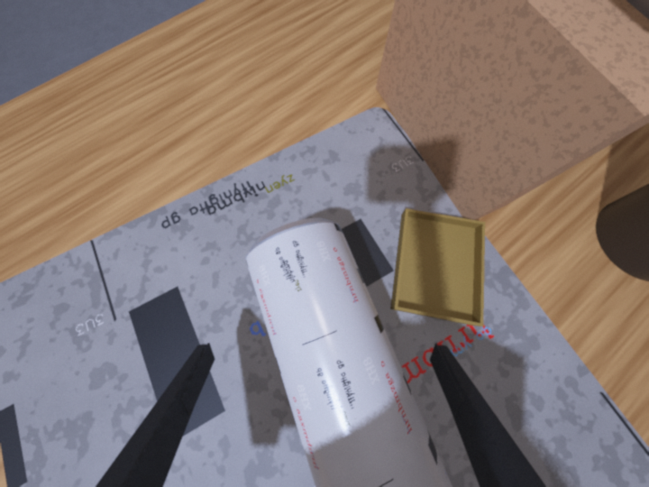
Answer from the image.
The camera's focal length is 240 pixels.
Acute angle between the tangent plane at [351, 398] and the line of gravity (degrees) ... 87
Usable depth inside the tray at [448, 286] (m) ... 0.008
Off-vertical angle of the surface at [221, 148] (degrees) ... 90
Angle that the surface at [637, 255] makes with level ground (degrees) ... 82
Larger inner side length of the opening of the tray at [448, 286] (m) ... 0.061
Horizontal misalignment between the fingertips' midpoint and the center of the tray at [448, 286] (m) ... 0.085
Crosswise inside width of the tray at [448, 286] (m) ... 0.047
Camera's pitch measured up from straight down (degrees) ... 15
